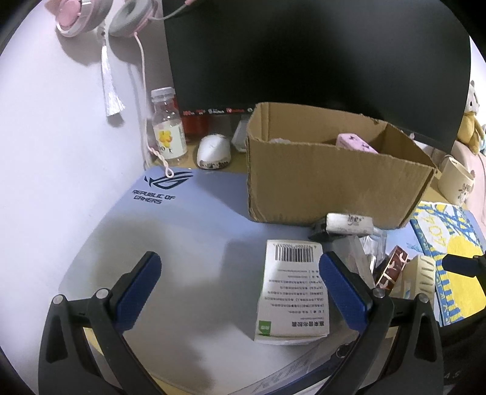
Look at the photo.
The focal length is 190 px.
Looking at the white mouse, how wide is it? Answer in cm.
About 5.9 cm.
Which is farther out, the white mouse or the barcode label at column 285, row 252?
The white mouse.
